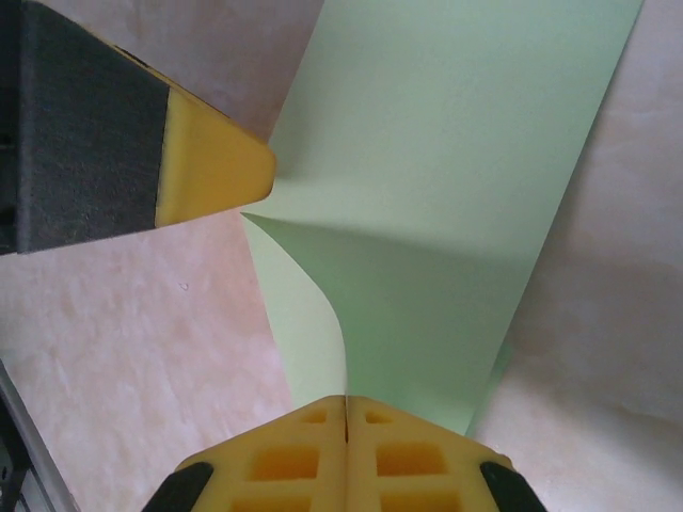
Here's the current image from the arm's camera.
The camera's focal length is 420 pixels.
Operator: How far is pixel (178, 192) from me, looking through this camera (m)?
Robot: about 0.108 m
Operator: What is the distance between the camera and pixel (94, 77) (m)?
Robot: about 0.095 m
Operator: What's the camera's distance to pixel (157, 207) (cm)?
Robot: about 10.7 cm
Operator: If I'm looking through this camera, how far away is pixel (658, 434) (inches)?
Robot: about 4.1 in
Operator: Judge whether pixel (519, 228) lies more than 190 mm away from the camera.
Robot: no
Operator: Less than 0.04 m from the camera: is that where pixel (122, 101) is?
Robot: no
